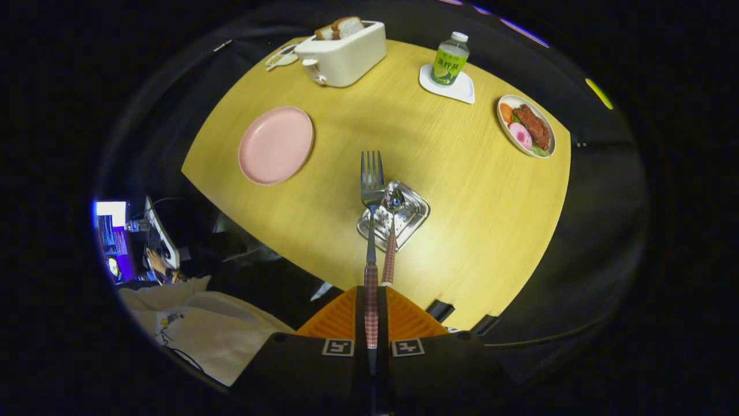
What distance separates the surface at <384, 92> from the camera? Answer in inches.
14in.
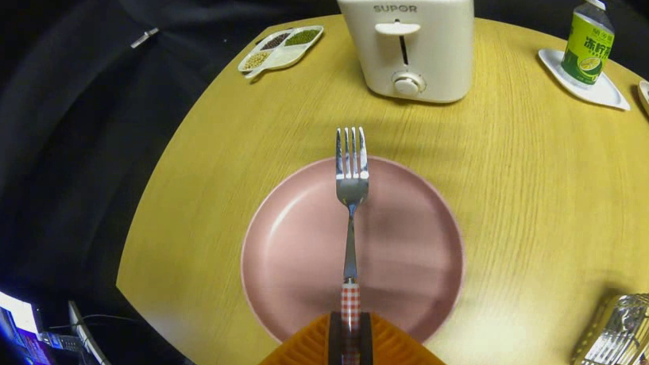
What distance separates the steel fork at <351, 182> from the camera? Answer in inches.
7in.
